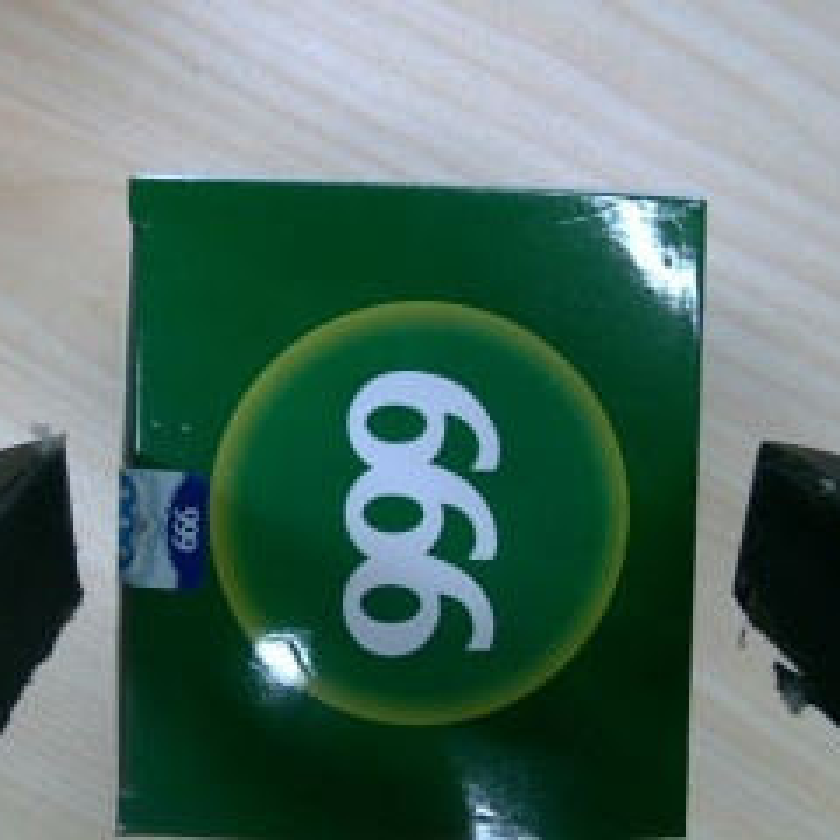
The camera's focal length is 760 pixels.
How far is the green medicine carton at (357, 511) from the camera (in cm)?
9.7
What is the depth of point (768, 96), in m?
0.173
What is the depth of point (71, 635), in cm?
17.2
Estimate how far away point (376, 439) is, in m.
0.096
